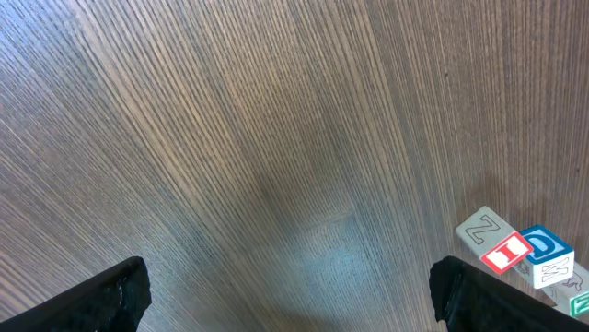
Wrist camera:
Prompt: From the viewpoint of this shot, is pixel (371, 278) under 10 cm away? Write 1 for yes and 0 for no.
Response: 0

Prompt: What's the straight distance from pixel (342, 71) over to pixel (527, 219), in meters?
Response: 0.197 m

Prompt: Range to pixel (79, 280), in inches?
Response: 8.1 in

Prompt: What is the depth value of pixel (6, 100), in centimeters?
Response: 14.8 cm

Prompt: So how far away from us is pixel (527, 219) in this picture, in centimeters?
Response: 23.4 cm

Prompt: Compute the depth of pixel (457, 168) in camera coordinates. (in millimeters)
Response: 203 mm

